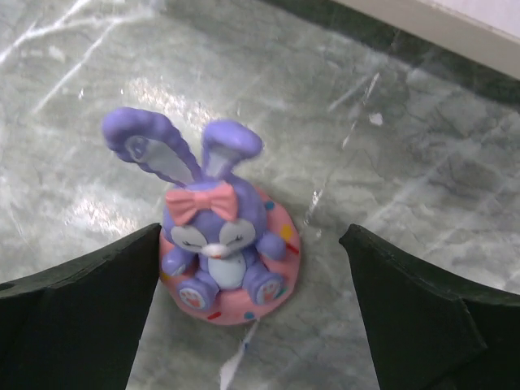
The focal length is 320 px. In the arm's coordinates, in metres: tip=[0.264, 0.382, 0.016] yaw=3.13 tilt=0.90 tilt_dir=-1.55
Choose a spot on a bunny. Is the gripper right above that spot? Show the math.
Bunny: at (215, 214)
Where the gripper would land: (254, 232)
Error right in the image ≈ -0.009 m
Error up in the image ≈ 0.010 m
Image right, in the arm's axes = (cos(yaw), sin(yaw)) = (cos(3.13), sin(3.13)) = (-1.000, 0.012)
Image up, in the arm's axes = (-sin(yaw), cos(yaw)) = (-0.012, -1.000)
Move = error right × image right + error up × image up = -0.009 × (-1.000, 0.012) + 0.010 × (-0.012, -1.000) = (0.009, -0.010) m
Goal = tip + move = (0.264, 0.382) + (0.009, -0.010) = (0.273, 0.372) m
Length of the move = √(0.009² + (-0.010)²) = 0.013 m
Lined up (within 0.02 m)? 0.013 < 0.02, so yes
